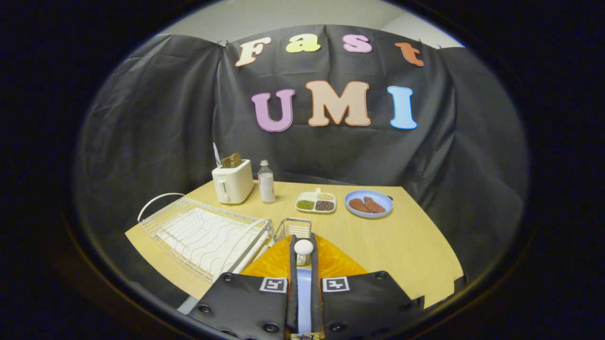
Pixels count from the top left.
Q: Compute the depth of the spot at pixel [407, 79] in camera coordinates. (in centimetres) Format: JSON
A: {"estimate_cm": 61.0}
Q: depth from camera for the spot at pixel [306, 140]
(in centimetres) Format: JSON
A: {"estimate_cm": 89.0}
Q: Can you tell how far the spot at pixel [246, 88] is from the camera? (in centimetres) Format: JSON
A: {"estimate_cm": 87.2}
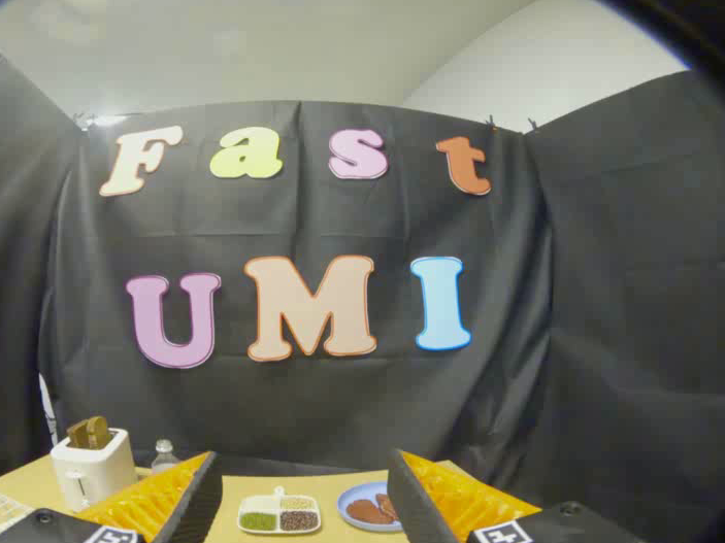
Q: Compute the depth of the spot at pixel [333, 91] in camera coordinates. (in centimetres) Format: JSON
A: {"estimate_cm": 269.8}
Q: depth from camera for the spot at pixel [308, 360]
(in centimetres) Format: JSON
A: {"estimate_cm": 87.1}
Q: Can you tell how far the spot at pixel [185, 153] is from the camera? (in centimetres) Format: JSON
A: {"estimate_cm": 104.9}
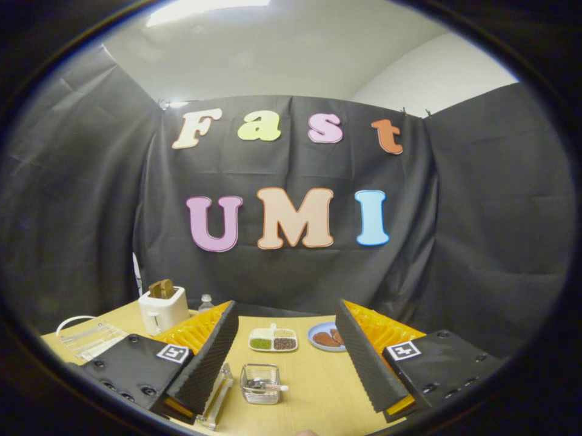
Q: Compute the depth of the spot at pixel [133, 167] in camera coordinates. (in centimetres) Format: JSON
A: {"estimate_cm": 90.7}
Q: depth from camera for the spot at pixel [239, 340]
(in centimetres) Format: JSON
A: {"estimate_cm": 52.6}
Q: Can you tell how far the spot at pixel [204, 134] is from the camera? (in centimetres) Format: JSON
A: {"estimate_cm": 103.7}
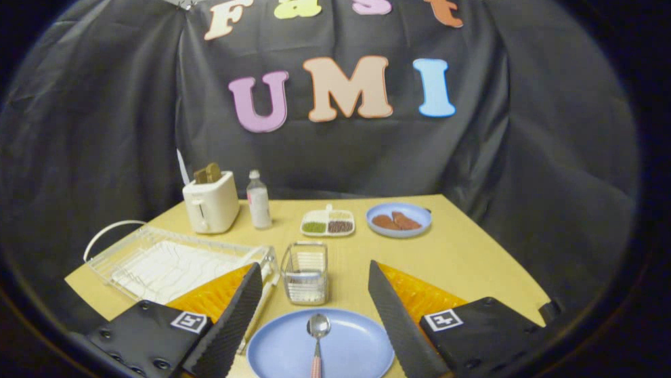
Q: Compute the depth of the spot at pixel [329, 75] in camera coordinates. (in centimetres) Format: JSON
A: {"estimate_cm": 82.8}
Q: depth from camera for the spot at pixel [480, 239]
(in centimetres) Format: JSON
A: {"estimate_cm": 51.2}
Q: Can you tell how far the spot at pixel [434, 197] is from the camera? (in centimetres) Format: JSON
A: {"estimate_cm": 82.0}
